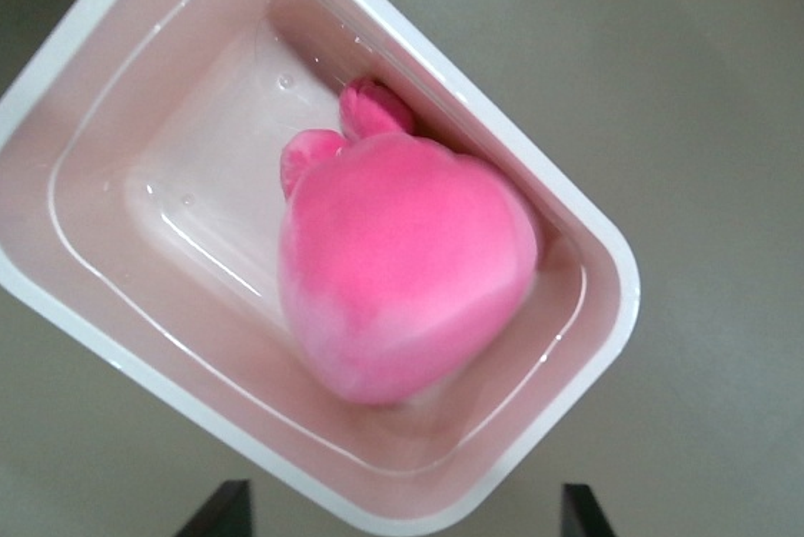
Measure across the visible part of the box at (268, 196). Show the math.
Physical size ≈ 33.2 cm
Edge pixels: (53, 30), (558, 420)
Size in the image = sqrt((558 - 53)^2 + (420 - 30)^2) = 638 px
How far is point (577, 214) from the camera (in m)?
0.317
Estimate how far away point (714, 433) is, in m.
0.521
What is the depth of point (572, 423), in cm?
49.8
